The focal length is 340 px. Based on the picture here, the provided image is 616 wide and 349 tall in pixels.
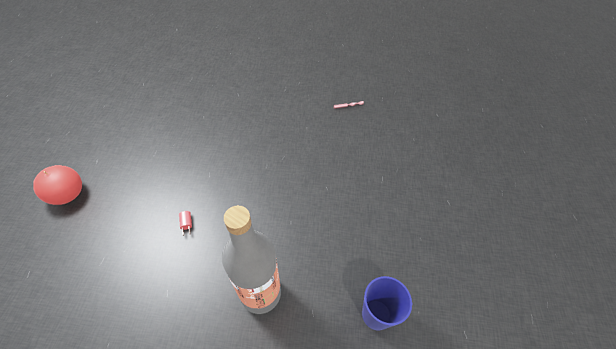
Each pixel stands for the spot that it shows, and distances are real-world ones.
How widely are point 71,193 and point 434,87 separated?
0.943m

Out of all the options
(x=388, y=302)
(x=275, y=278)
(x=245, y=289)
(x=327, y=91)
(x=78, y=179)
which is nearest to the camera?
(x=245, y=289)

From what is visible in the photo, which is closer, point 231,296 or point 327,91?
point 231,296

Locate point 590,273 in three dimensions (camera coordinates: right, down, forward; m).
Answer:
(0.561, 0.195, 0.678)

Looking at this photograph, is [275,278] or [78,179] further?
[78,179]

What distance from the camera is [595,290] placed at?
0.658 m

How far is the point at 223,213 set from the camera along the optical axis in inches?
29.00

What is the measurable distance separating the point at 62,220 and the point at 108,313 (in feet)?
0.790

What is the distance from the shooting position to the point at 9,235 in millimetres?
697

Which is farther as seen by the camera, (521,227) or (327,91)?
(327,91)

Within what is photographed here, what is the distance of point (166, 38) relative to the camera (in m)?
1.092

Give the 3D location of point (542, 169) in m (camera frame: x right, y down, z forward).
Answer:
(0.566, -0.013, 0.824)

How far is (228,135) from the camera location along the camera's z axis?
0.864 m

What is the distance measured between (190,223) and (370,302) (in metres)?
0.389

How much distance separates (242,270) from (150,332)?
27.9 cm

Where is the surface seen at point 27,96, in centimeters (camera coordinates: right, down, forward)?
(-76.2, -21.2, 92.9)

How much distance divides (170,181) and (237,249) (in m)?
0.420

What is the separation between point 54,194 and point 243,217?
0.526m

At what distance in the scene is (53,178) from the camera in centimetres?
68.9

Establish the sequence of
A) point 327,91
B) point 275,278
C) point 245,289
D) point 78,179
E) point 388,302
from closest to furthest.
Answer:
point 245,289
point 275,278
point 388,302
point 78,179
point 327,91

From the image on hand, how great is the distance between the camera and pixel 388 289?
1.928 ft

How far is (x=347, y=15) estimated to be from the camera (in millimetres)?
1191

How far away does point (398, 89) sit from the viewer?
0.976m
